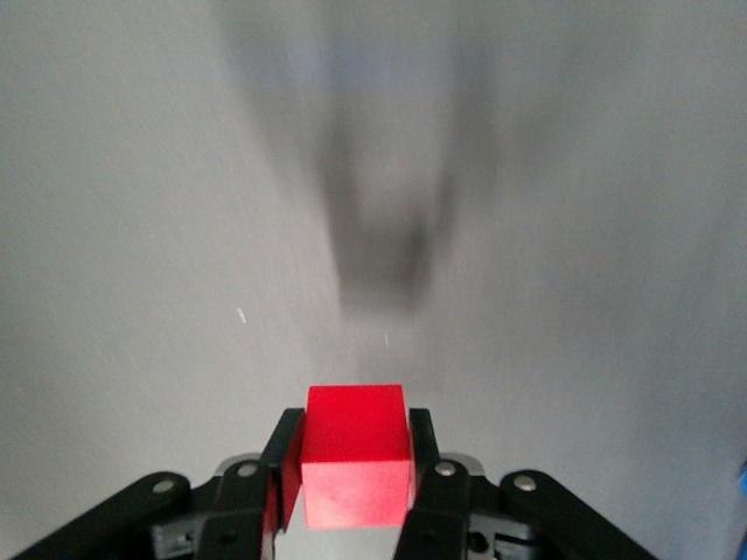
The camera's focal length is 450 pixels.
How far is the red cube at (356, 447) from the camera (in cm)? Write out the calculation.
Actual size ~ 4.5 cm
Opposite edges: (355, 385), (358, 526)
Size in pixels = sqrt((358 - 355)**2 + (526 - 385)**2) = 141 px
Distance from the camera = focal length * actual size / size in pixels = 450 * 4.5 / 141 = 14.4 cm
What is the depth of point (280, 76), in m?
0.154
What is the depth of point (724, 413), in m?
0.237
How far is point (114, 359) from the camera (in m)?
0.215
